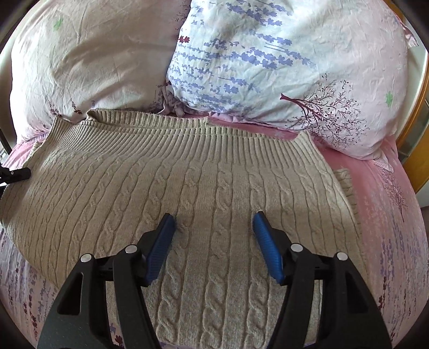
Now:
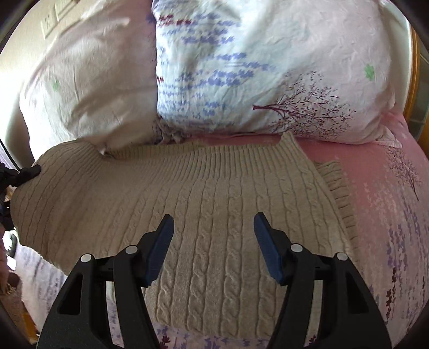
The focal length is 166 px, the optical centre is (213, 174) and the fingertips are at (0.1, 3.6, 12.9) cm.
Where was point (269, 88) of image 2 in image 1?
[303, 82]
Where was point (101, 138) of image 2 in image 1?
[90, 93]
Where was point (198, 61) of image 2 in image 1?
[237, 31]
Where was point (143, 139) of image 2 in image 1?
[141, 103]
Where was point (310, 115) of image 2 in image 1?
[331, 121]
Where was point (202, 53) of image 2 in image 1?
[244, 26]
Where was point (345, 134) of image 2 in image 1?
[354, 147]
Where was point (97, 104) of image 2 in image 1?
[99, 51]
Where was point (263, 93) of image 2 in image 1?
[296, 85]
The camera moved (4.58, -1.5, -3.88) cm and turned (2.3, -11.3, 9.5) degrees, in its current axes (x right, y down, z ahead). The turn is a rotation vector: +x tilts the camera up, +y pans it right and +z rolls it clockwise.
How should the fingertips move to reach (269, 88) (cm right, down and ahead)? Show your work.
Match in image 1: (303, 82)
Lens distortion: too large to triangulate
Estimated depth ≈ 16.9 cm
Right of the camera ≈ 6.5 cm
Down from the camera ≈ -10.1 cm
Offset = (right, down, depth) - fingertips = (6.5, -10.1, 16.9) - (0.1, 3.6, 12.9) = (6.4, -13.7, 4.0) cm
If I closed now, would that point be between the fingertips? no
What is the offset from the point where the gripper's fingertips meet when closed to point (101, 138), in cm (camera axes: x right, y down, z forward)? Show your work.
Match in image 1: (90, 93)
Lens distortion: too large to triangulate
Estimated depth ≈ 24.3 cm
Right of the camera ≈ -20.3 cm
Down from the camera ≈ -6.5 cm
Offset = (right, down, depth) - fingertips = (-20.3, -6.5, 24.3) - (0.1, 3.6, 12.9) = (-20.4, -10.1, 11.4) cm
If I closed now, would that point be between the fingertips? no
